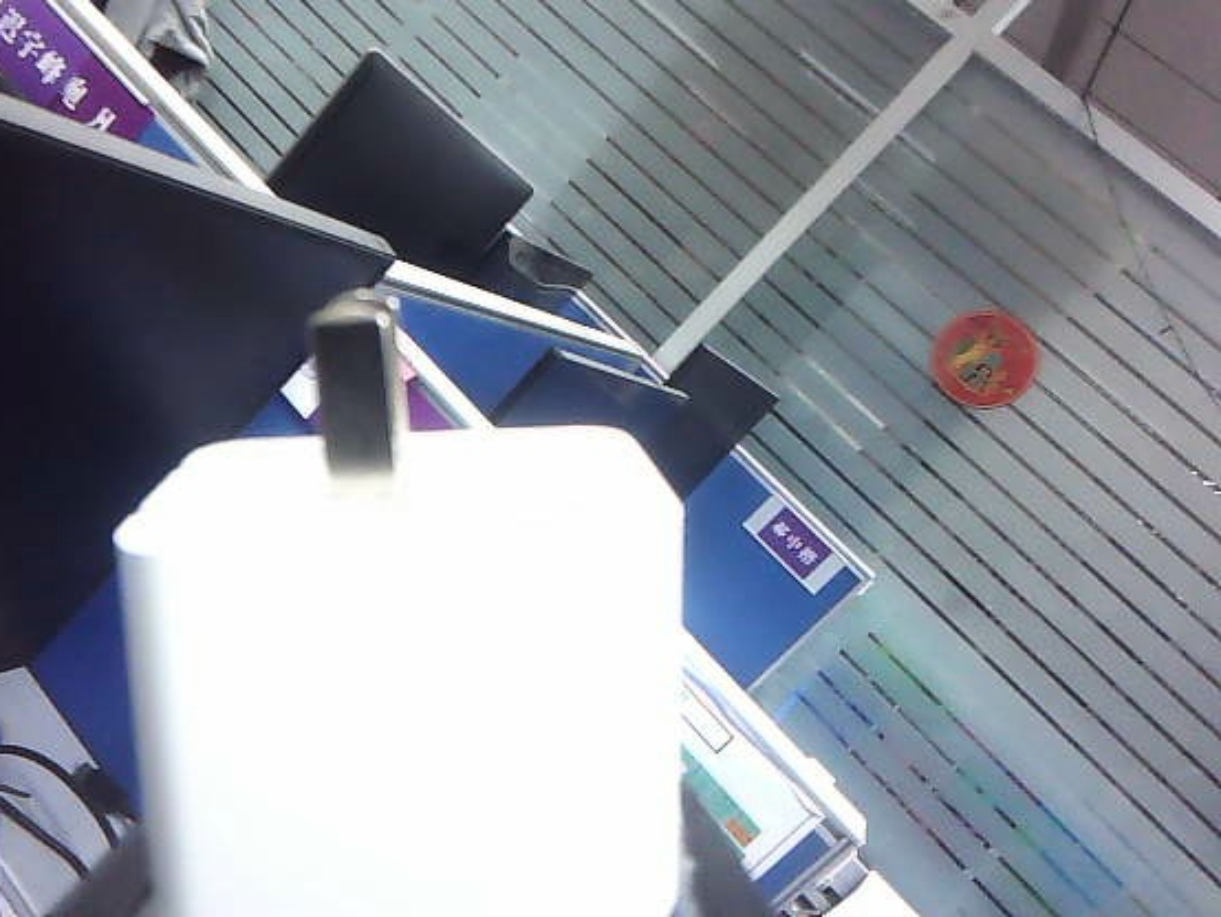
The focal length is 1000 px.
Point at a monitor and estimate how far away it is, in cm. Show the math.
Position in the image: (386, 162)
Endpoints: (319, 115), (487, 247)
Apparent size = √((487 − 319)² + (247 − 115)²) = 214 px
True size ≈ 28.0 cm
Distance = focal length × true size / apparent size = 1000 × 28.0 / 214 = 130.8 cm
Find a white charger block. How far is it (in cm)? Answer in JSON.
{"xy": [406, 686], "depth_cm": 7.8}
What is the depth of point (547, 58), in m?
1.91
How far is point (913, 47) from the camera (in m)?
1.69
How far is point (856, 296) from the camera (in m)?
1.68
